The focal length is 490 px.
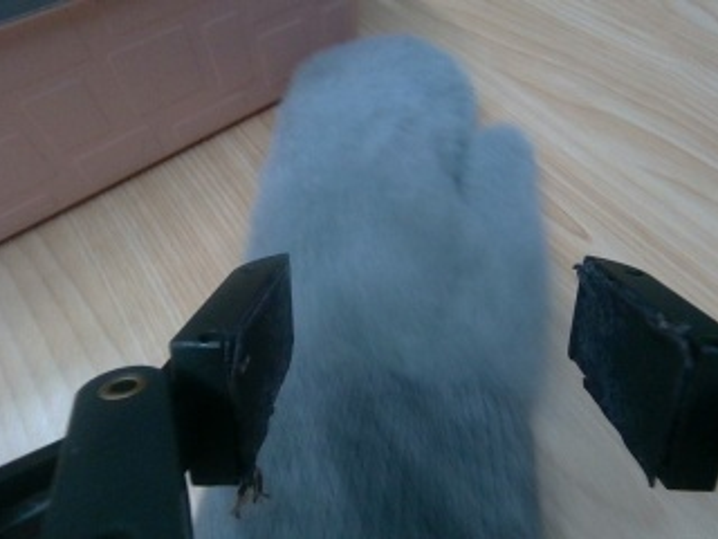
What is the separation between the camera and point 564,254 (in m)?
0.176

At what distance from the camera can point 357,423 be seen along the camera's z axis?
0.403 ft

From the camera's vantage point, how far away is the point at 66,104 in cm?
16.6

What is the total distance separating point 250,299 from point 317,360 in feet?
0.197

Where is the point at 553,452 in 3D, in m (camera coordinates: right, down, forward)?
(0.056, 0.053, 0.138)

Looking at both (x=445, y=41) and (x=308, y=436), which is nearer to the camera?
(x=308, y=436)

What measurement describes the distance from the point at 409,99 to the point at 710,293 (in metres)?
0.133

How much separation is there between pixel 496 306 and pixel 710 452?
0.290ft

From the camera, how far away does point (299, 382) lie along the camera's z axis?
0.436 feet

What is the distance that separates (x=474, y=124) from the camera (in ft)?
0.659

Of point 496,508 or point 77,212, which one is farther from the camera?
point 77,212

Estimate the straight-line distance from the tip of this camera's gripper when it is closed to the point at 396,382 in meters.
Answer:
0.032

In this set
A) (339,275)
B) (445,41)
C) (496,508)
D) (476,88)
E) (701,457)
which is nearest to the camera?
(701,457)

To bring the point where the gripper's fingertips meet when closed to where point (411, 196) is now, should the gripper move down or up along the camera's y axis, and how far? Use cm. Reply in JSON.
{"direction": "up", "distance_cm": 3.2}

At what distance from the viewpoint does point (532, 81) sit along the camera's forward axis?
22.9 centimetres

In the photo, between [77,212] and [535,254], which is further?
[77,212]

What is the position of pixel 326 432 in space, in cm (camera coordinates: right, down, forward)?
(-0.8, 4.0, 12.1)

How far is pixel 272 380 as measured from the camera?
9.0cm

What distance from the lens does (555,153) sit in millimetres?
203

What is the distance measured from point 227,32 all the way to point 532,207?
0.132m

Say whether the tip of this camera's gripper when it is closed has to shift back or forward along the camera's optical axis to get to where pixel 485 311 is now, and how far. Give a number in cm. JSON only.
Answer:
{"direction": "forward", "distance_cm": 4.1}

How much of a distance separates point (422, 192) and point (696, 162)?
12.2cm

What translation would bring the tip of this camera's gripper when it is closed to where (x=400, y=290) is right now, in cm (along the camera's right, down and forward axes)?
(-0.2, 0.0, 4.1)

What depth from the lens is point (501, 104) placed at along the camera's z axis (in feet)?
0.726

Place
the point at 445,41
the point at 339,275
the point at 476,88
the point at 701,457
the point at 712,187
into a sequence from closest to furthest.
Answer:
the point at 701,457
the point at 339,275
the point at 712,187
the point at 476,88
the point at 445,41

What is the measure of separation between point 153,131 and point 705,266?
21.4cm

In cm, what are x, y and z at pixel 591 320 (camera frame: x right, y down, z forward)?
(4.5, 1.0, 9.2)
